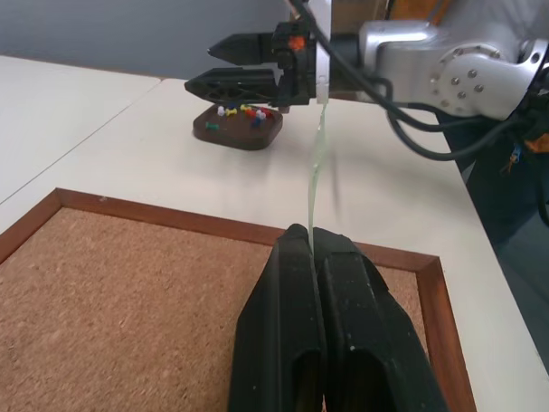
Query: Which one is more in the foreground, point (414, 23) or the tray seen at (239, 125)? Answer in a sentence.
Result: Point (414, 23) is closest.
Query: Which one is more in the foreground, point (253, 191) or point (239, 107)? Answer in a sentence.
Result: Point (253, 191) is closest.
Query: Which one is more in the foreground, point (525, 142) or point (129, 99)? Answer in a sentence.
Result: Point (525, 142) is closest.
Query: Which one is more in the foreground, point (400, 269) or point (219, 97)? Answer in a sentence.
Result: Point (400, 269) is closest.
